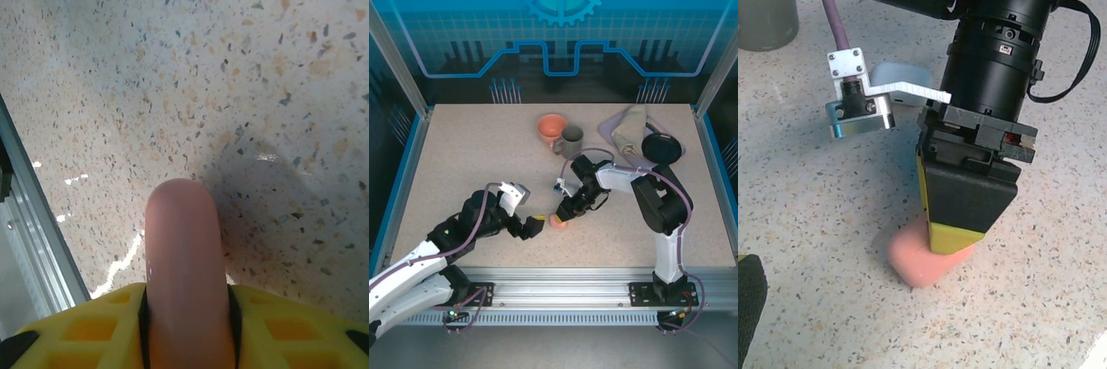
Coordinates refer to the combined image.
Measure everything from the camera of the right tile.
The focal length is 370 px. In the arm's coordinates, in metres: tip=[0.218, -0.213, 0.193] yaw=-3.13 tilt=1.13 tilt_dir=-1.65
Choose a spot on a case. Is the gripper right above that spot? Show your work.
Case: at (915, 260)
Going straight down, the gripper lands at: (891, 363)
Gap right in the picture ≈ 0.009 m
Gap up in the picture ≈ 0.057 m
Picture right, in the arm's axes = (cos(yaw), sin(yaw)) = (cos(-3.13), sin(-3.13)) = (-1.000, -0.012)
Picture up, in the arm's axes = (-sin(yaw), cos(yaw)) = (0.012, -1.000)
Move = gap right · picture right + gap up · picture up = 0.009 · (-1.000, -0.012) + 0.057 · (0.012, -1.000) = (-0.008, -0.057) m
Goal = tip + move = (0.218, -0.213) + (-0.008, -0.057) = (0.210, -0.270) m
Length of the move = √((-0.008)² + (-0.057)²) = 0.058 m
Lined up (within 0.02 m)? 0.058 ≥ 0.02, so no
